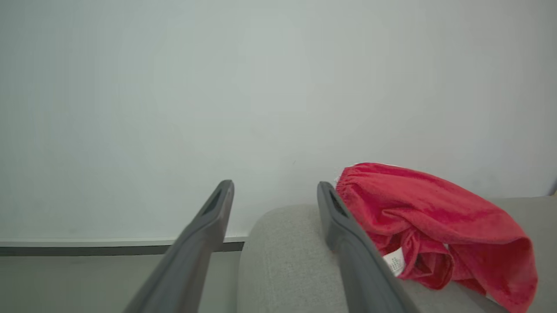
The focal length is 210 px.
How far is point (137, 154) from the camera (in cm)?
57.0
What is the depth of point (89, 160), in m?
0.556
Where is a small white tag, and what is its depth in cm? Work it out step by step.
Position in the image: (394, 262)
Opposite edges: (392, 252), (402, 272)
Apparent size = sqrt((402 - 392)**2 + (272 - 252)**2) = 22 px
Actual size ~ 2.5 cm
Distance = focal length * actual size / apparent size = 210 * 2.5 / 22 = 23.9 cm
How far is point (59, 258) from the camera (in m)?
0.644
